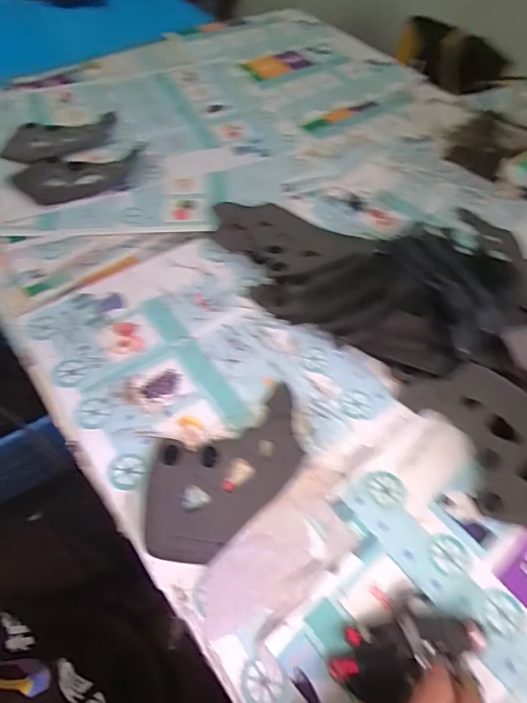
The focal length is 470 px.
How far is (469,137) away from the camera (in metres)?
0.894

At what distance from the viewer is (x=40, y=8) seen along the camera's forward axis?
49.45 inches

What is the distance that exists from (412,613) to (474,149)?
79.3 centimetres

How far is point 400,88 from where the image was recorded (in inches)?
40.61

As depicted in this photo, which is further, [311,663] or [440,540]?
[440,540]

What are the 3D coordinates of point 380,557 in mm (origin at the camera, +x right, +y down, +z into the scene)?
(116, 204, 470)

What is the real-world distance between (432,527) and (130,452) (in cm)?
33.0

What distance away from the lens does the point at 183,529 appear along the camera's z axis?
0.462 meters

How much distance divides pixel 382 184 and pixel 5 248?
0.626m

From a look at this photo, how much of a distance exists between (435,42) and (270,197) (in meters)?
0.851

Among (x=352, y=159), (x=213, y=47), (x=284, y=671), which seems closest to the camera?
(x=284, y=671)

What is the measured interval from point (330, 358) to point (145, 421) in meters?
0.243

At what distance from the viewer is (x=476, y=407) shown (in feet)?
1.693

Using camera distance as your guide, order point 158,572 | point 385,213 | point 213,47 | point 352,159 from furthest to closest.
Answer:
point 213,47, point 352,159, point 385,213, point 158,572

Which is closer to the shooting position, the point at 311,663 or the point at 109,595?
the point at 311,663

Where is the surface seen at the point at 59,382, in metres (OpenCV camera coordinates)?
(-0.246, 0.037, 0.565)

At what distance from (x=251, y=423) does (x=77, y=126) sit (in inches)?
26.86

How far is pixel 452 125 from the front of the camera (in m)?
0.948

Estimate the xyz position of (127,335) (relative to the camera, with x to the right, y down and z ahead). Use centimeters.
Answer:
(-17.8, -2.1, 61.3)

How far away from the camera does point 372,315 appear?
574 millimetres

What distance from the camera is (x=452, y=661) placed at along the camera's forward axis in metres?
0.411

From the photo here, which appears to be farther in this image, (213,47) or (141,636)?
(213,47)

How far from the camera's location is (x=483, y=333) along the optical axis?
1.662 feet
